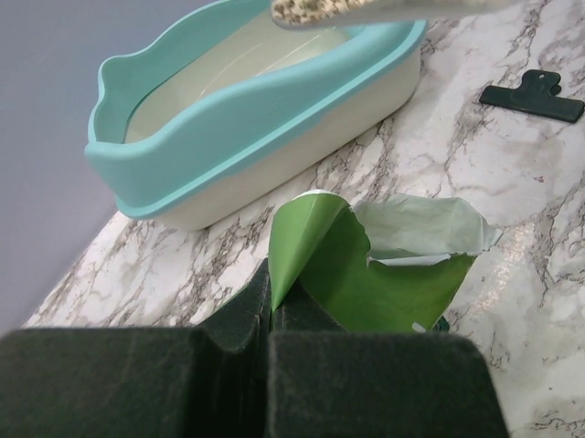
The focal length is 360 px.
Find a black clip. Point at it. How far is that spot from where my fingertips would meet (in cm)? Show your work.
Where the fingertips would meet: at (279, 268), depth: about 14.9 cm
Black clip: at (535, 98), depth: about 37.6 cm
Ahead = object depth - fingertip depth = 37.6 - 14.9 = 22.7 cm
Right of the fingertips: about 26.1 cm
Down from the fingertips: about -15.2 cm
Distance = sqrt(ahead^2 + right^2 + down^2) = sqrt(22.7^2 + 26.1^2 + (-15.2)^2) = 37.8 cm
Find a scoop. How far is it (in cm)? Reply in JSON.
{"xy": [291, 14], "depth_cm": 13.6}
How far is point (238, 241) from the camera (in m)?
0.486
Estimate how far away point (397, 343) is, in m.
0.033
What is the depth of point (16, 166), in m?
0.549
